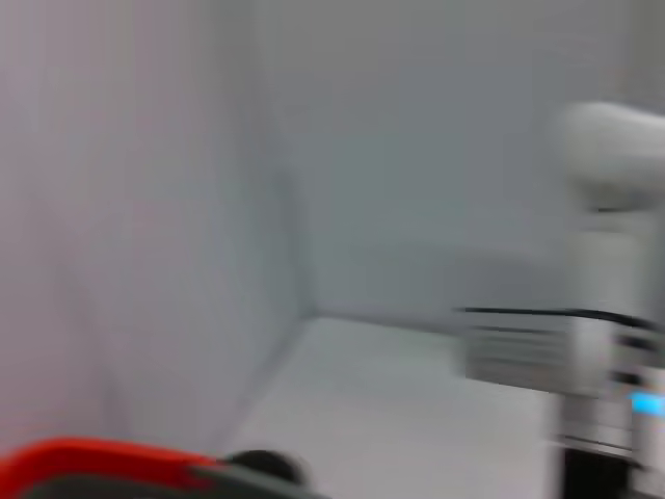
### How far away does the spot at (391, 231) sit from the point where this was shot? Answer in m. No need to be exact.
About 0.82 m

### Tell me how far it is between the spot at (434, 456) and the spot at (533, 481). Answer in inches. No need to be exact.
About 4 in

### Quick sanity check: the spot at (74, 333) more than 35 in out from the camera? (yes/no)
No

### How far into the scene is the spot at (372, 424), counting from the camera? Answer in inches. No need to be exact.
About 27 in

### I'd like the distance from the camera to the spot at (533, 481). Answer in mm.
About 612 mm

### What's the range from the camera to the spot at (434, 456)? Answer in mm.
About 648 mm

